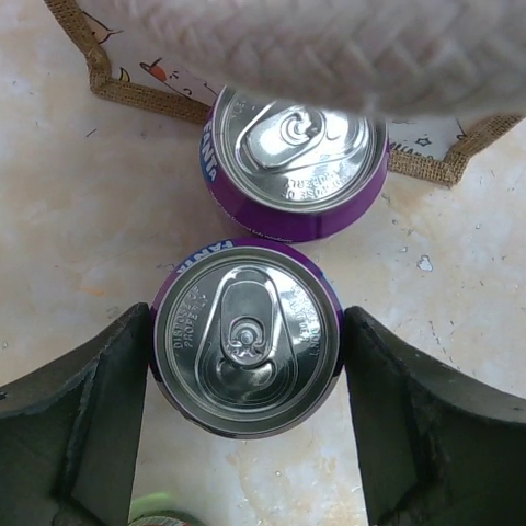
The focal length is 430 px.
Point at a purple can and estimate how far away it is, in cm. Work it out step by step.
Location: (294, 170)
Endpoints: (199, 152), (379, 191)
Size in the image = √((379 − 199)² + (191 − 152)²) = 184 px
Real size ≈ 6.0 cm
Distance from the camera = focal length × real size / size in the image = 430 × 6.0 / 184 = 14.0 cm
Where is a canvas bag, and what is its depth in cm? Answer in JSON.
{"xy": [433, 150], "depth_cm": 23.9}
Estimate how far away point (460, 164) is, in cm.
23.9
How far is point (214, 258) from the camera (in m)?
0.133
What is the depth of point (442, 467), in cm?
6.9
